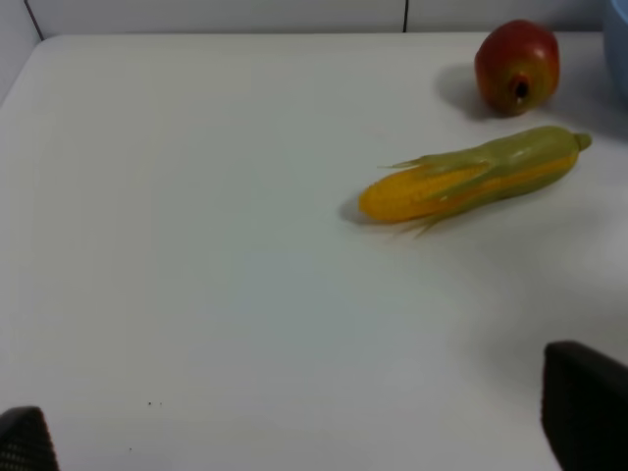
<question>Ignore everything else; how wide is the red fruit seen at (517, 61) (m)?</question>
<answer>0.064 m, roughly.</answer>
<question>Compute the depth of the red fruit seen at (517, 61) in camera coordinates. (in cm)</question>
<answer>I'd say 46.7 cm.</answer>
